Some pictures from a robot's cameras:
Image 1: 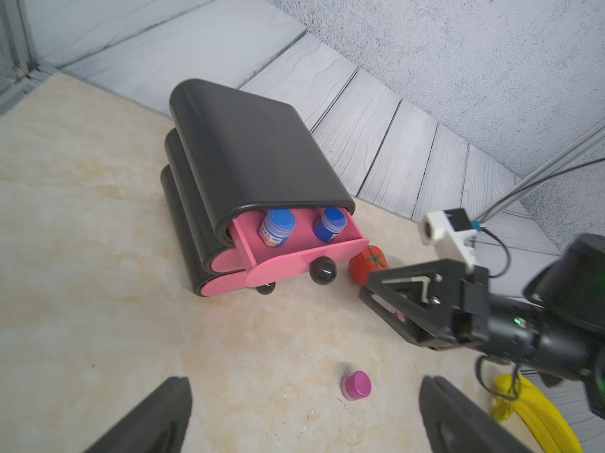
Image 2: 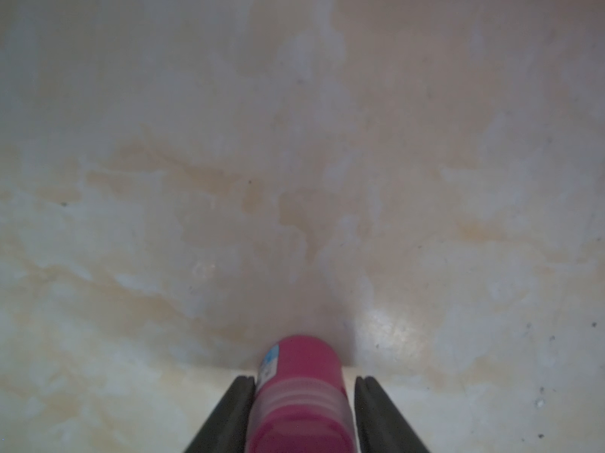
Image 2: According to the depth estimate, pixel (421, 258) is 9.0 cm from the camera.
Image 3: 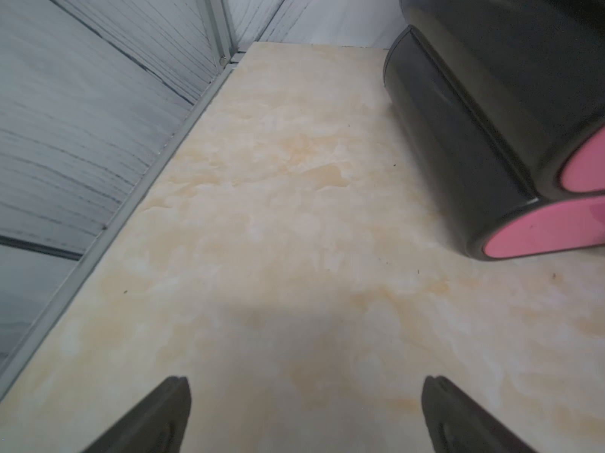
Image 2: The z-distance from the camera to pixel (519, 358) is 10.2 cm.
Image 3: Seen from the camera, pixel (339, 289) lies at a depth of 16.5 cm.
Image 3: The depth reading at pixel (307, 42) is 36.0 cm.
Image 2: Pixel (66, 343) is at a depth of 9.3 cm.
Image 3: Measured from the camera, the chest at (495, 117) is 13.6 cm away.
